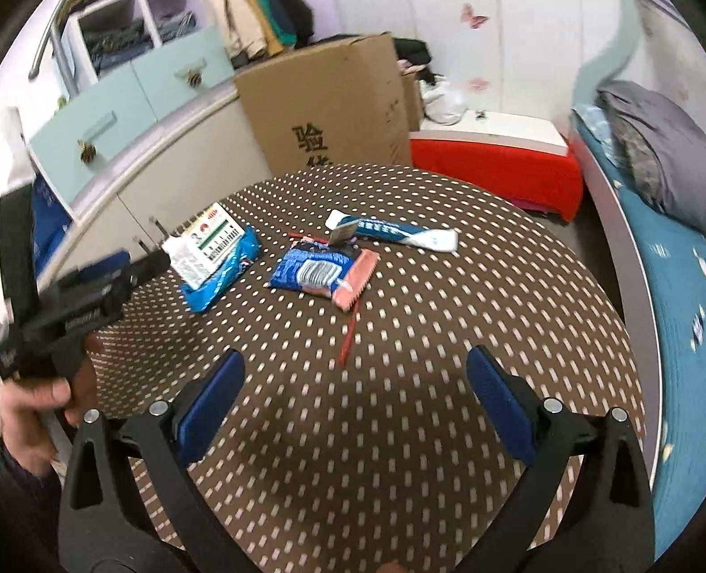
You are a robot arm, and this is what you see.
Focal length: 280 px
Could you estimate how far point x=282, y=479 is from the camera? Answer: approximately 12.9 centimeters
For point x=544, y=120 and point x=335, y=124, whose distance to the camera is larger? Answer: point x=544, y=120
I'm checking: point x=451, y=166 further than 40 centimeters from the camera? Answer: yes
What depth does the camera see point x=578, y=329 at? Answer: approximately 13.5 centimeters
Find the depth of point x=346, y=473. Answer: approximately 12.6 centimeters
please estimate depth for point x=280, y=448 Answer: approximately 14.2 centimeters
